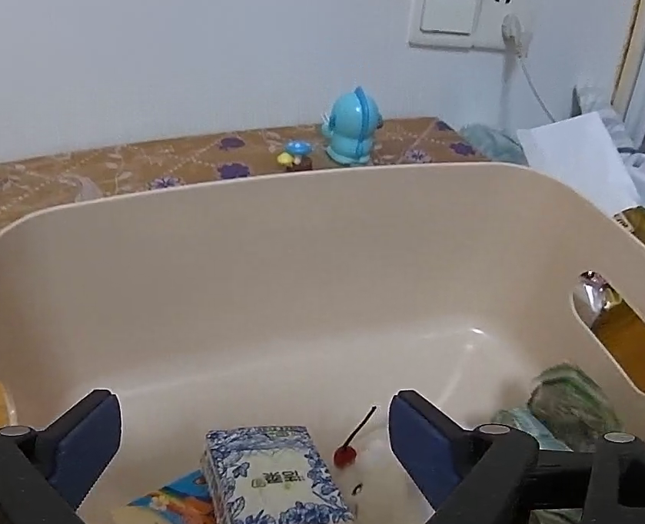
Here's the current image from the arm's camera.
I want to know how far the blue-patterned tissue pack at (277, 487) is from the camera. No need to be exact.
That's 0.20 m.
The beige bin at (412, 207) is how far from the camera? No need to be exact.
It's 0.29 m away.
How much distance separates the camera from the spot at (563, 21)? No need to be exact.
It's about 0.64 m away.
